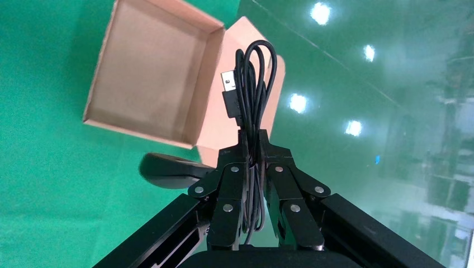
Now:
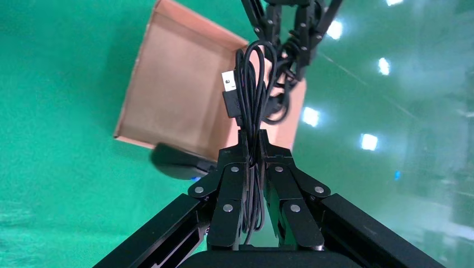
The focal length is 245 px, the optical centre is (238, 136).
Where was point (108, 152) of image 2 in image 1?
[78, 136]
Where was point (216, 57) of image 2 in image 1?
[192, 39]
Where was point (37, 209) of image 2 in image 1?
[2, 195]
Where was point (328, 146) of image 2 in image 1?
[309, 131]
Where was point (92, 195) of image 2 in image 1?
[63, 180]
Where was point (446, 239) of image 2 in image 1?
[421, 219]
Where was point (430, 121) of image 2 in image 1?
[410, 107]
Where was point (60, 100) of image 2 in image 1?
[22, 81]
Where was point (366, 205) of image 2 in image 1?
[346, 189]
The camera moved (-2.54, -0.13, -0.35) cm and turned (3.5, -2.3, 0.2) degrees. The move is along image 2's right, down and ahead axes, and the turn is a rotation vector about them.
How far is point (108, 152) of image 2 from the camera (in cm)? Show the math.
Match in image 1: (78, 136)
Lens distortion: small
Without the rotation = (78, 136) rotated by (-3.5, 2.3, -0.2) degrees = (91, 151)
Disparity in x = 91 - 108 = -17 px
Pixels from centre = 91 - 238 = -147 px
Depth = (focal length * move right - pixels from centre * move ahead) / disparity = (245 * (-2.54) - (-147) * (-0.35)) / (-17) = (-622.3 - 51.45) / (-17) = -673.75 / (-17) = 39.6 cm
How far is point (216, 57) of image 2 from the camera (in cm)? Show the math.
Match in image 1: (192, 39)
Lens distortion: small
Without the rotation = (192, 39) rotated by (-3.5, 2.3, -0.2) degrees = (203, 57)
Disparity in x = 203 - 216 = -13 px
Pixels from centre = 203 - 238 = -35 px
Depth = (focal length * move right - pixels from centre * move ahead) / disparity = (245 * (-2.54) - (-35) * (-0.35)) / (-13) = (-622.3 - 12.25) / (-13) = -634.55 / (-13) = 48.8 cm
